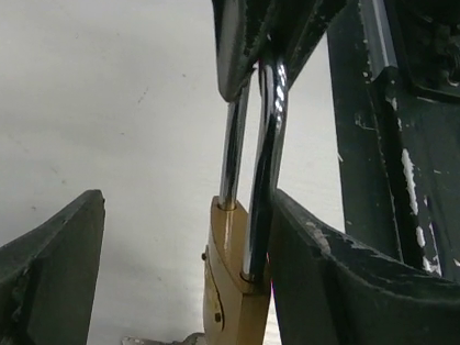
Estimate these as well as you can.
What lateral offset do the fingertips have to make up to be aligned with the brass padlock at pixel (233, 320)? Estimate: 0.015 metres right.
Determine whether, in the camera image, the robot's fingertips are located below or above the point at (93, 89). In the camera image, the robot's fingertips are below the point at (93, 89).
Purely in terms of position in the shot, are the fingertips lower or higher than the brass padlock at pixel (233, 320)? The fingertips are higher in the shot.
